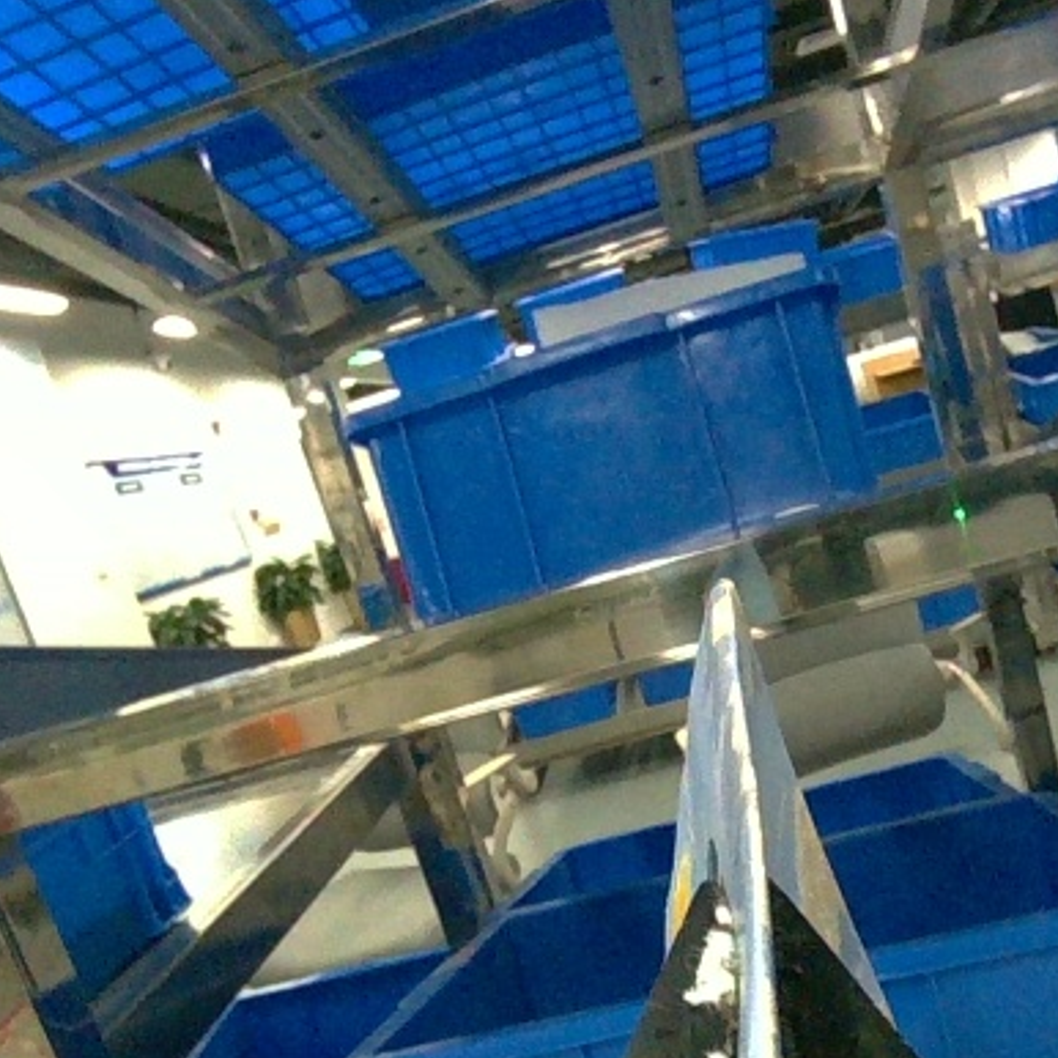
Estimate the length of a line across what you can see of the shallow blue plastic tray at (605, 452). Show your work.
Actual size ~ 33.2 cm
Endpoints: (390, 515), (848, 381)
Size in pixels = sqrt((848 - 390)**2 + (515 - 381)**2) = 477 px
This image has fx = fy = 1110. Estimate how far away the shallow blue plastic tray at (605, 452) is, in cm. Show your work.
Depth = focal length * actual size / size in pixels = 1110 * 33.2 / 477 = 77.3 cm
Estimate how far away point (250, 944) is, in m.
0.873
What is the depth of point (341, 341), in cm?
112.8
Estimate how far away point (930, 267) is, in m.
1.067
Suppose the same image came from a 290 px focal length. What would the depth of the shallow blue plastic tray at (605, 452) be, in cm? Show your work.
Depth = focal length * actual size / size in pixels = 290 * 33.2 / 477 = 20.2 cm
